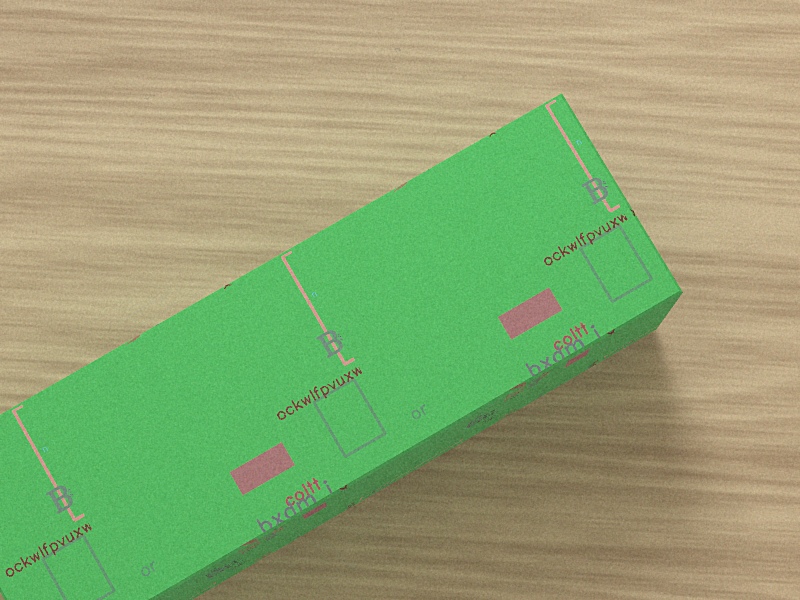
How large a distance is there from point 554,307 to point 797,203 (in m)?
0.12

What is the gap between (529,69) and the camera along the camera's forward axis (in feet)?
2.38

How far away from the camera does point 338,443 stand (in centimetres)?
63.4

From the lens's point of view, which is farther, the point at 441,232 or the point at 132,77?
the point at 132,77

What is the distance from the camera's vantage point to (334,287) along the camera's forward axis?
0.64 meters

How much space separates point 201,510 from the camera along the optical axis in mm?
632

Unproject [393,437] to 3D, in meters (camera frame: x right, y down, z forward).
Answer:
(-0.002, 0.036, 0.635)

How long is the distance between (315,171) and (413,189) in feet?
0.27

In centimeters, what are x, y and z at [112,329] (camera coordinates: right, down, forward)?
(-8.6, 0.9, 71.4)

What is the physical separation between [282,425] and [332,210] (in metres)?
0.10

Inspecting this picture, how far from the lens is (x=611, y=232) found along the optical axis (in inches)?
25.29

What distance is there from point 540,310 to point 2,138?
18.5 centimetres

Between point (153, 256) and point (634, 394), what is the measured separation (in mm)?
149

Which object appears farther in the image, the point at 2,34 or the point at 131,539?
the point at 2,34

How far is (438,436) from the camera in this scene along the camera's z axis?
25.23 inches

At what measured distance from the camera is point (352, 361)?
2.092 ft

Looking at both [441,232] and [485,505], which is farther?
[485,505]

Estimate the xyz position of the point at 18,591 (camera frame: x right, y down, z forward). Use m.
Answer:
(-0.100, 0.076, 0.629)

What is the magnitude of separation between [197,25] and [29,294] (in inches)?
3.78

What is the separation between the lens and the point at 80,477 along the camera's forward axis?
0.63 m

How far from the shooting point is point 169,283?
716 millimetres
